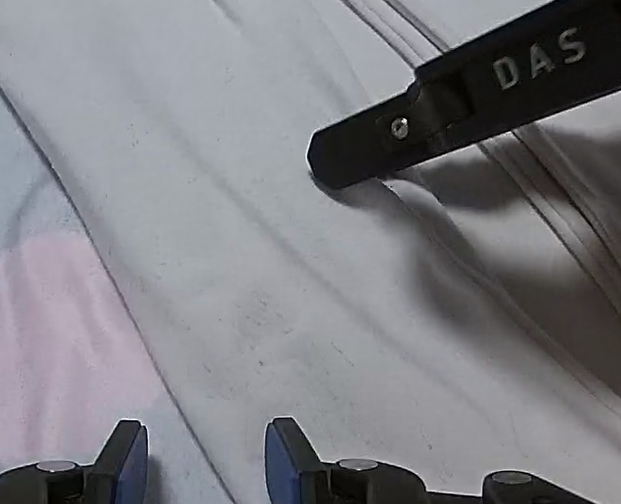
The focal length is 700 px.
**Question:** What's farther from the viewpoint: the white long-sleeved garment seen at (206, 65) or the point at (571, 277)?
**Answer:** Looks like the white long-sleeved garment seen at (206, 65).

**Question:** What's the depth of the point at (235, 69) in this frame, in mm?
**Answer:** Roughly 253 millimeters from the viewpoint.

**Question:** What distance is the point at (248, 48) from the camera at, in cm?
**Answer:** Maybe 26.0 centimeters.

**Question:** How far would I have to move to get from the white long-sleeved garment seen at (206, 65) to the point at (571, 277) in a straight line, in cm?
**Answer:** Straight line: 14.8 centimeters.

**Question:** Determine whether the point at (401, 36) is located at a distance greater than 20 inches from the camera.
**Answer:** No

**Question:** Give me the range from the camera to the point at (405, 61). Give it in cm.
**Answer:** Close to 26.6 centimeters.

